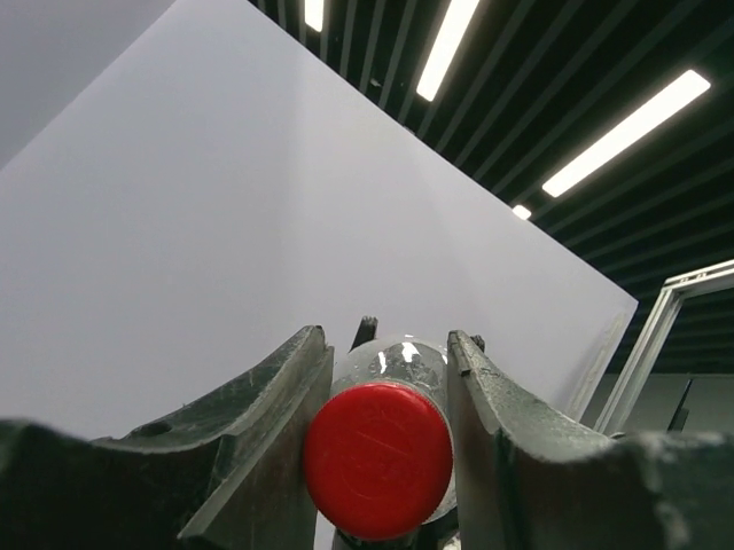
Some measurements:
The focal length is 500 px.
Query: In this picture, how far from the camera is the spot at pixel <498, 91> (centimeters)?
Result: Roughly 310.5 centimeters from the viewpoint.
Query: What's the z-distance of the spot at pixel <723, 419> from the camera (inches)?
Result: Depth: 135.8 inches.
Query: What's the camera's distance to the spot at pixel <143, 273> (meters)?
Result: Its depth is about 0.802 meters.
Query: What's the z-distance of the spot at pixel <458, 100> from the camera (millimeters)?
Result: Somewhere near 3406 millimeters.
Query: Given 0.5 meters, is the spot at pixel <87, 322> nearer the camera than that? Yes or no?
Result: No.
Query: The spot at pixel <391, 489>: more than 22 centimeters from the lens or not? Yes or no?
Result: No.
